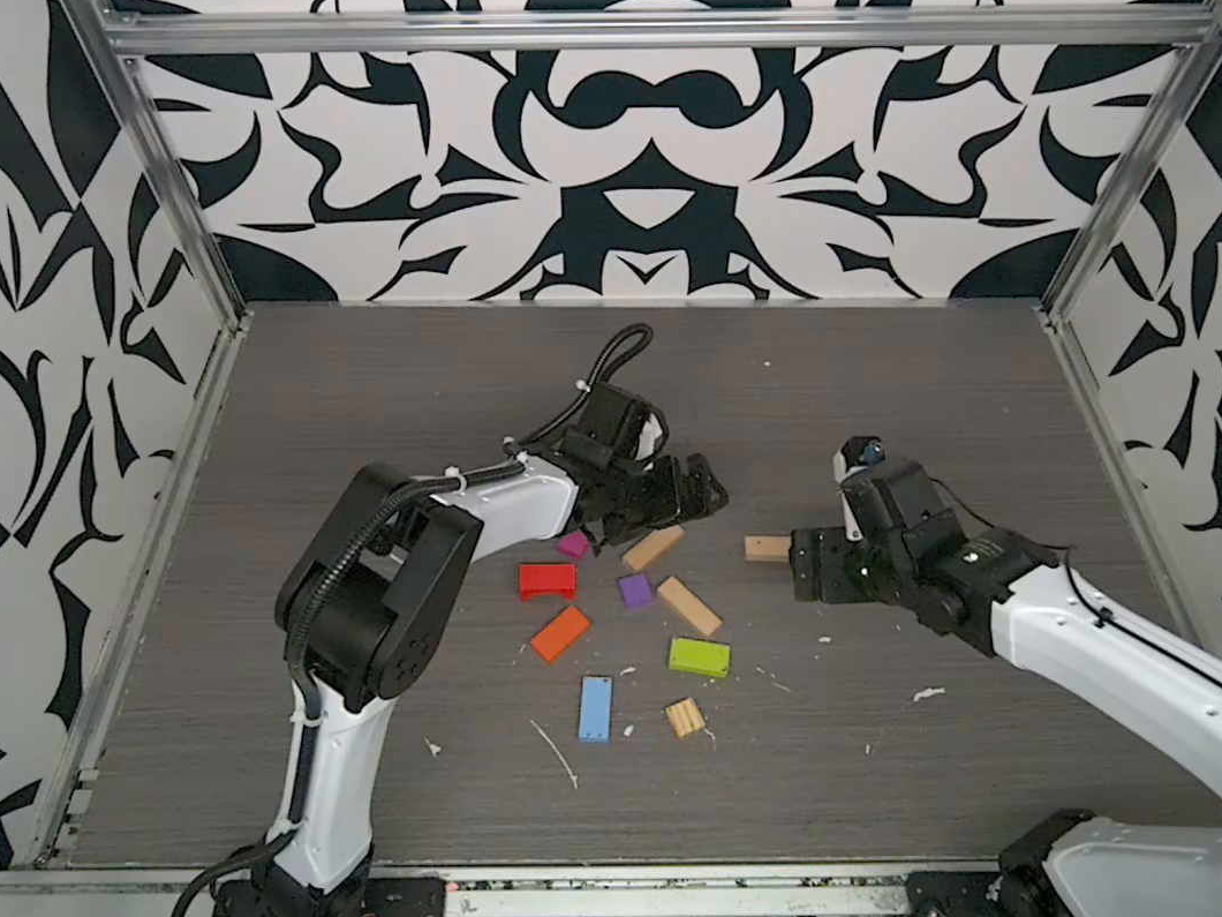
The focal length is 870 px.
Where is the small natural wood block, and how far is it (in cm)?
(686, 716), 86.0 cm
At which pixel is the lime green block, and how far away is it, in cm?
(691, 655), 90.0 cm
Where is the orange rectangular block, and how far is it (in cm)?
(570, 624), 92.2 cm
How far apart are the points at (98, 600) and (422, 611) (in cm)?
63.0
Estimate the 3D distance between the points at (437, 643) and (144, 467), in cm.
64.6
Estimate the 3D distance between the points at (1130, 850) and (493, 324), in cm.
93.7
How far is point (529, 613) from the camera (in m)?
0.939
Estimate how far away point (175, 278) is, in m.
1.161
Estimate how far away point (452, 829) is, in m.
0.809
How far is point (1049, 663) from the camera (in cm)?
56.1
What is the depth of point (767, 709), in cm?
88.4
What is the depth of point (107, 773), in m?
0.854
